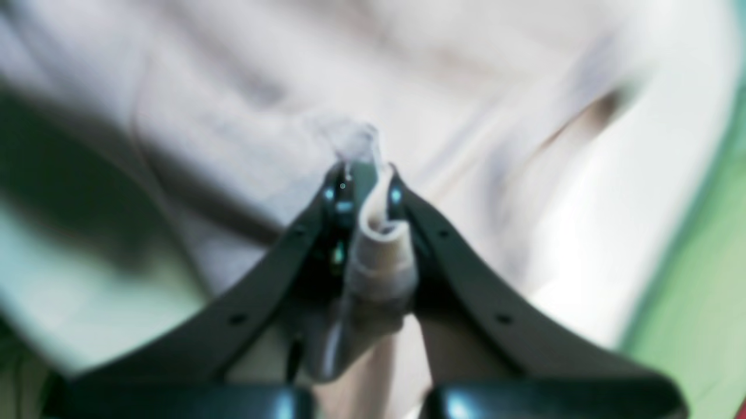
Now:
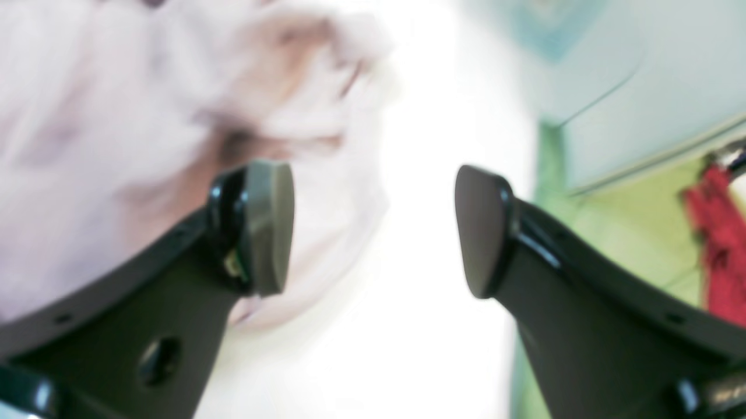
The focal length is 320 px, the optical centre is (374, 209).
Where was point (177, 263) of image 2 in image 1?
on the gripper
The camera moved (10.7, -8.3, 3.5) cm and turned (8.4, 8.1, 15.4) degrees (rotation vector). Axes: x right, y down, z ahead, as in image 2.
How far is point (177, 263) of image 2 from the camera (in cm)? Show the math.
Match in image 1: it moves with the camera, so can't triangulate
Estimated depth ≈ 6.6 cm
